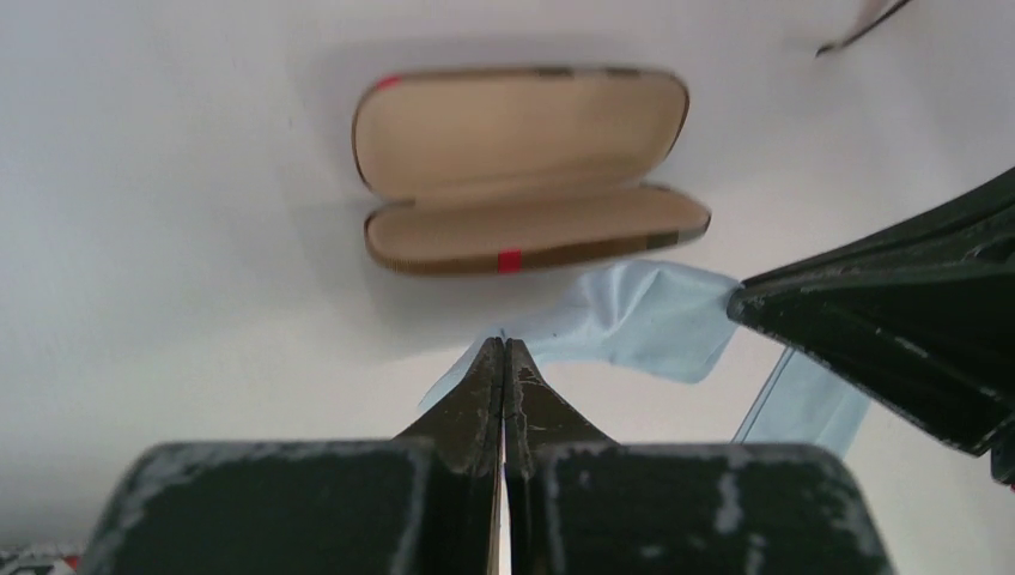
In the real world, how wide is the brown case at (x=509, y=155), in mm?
84 mm or so.

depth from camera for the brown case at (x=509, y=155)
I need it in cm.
It's about 24.5 cm away.

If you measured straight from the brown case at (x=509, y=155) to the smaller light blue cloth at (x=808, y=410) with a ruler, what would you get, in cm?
Approximately 23.1 cm.

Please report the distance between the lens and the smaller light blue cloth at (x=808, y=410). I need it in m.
Close to 0.305 m.

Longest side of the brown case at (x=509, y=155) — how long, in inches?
About 6.1 in, I think.

